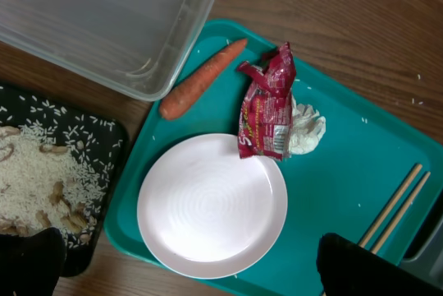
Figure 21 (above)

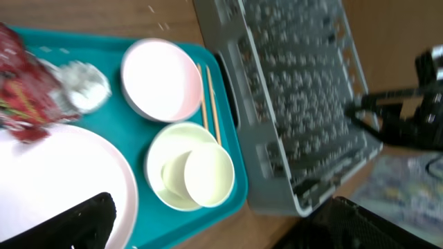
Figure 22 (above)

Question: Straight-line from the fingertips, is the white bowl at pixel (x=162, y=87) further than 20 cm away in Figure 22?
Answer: yes

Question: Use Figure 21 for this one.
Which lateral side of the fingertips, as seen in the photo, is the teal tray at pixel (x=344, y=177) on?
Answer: right

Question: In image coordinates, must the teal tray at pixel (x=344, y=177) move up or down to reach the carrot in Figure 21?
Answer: up

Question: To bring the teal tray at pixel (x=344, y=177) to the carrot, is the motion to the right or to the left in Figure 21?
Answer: left

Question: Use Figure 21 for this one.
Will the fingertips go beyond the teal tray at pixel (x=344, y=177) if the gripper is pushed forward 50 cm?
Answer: yes

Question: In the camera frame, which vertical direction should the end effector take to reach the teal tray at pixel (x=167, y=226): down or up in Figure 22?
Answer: down

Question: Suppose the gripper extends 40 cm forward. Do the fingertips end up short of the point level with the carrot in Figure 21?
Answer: no

